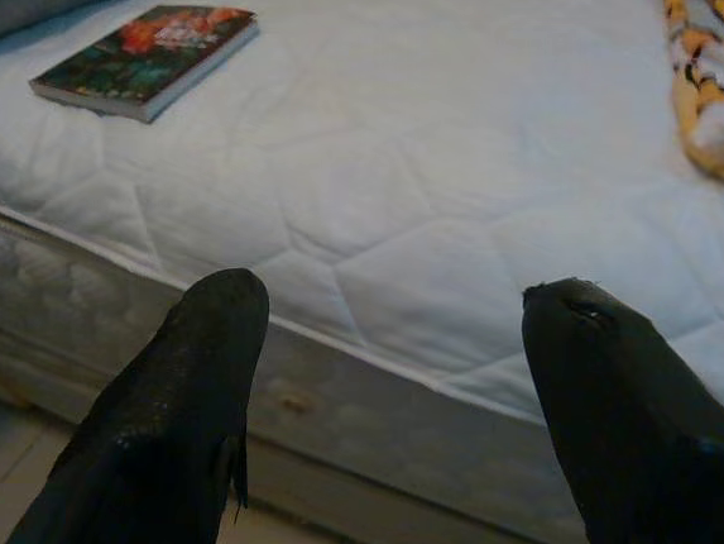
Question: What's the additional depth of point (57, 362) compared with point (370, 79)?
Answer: roughly 0.114 m

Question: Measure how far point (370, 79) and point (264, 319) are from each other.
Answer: roughly 0.421 m

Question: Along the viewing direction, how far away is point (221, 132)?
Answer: roughly 0.422 m

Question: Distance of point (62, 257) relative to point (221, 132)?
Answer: roughly 0.175 m

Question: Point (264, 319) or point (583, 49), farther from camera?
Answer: point (583, 49)

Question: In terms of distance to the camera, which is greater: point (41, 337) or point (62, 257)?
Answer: point (41, 337)

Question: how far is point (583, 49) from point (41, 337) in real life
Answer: roughly 0.648 m

